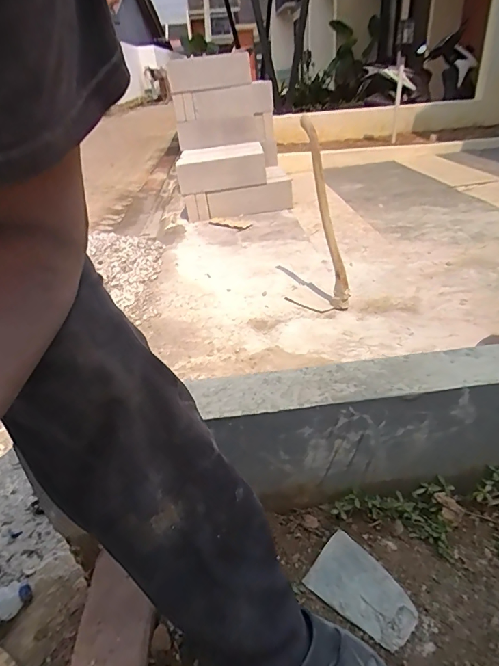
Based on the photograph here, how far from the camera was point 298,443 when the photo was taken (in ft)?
2.056

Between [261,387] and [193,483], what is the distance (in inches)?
10.97

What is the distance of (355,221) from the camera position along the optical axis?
2507 mm

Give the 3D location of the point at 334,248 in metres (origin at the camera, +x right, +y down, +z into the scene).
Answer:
(0.330, -0.328, 1.622)

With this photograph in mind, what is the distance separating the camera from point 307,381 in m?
0.638

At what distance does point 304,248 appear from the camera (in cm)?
226.6

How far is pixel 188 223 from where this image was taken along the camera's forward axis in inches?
111.33

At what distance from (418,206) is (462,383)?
2.374 metres

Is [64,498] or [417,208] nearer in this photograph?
[64,498]

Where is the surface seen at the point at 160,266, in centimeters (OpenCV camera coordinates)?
(-49.0, -36.6, 229.4)

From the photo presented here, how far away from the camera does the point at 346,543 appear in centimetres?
64.6

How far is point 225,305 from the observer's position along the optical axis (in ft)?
6.095

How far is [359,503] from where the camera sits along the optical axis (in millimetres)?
672

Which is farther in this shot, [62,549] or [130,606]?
[62,549]

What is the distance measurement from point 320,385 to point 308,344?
877mm

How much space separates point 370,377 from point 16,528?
0.939 metres

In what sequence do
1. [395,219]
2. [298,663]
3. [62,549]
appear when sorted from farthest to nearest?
[395,219] > [62,549] > [298,663]

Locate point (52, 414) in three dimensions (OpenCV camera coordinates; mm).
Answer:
(-149, 62, 315)

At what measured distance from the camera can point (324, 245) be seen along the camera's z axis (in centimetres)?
221.2

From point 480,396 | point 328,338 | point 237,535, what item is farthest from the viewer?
point 328,338

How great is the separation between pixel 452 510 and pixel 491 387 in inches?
8.53

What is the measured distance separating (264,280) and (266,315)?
35.0 centimetres
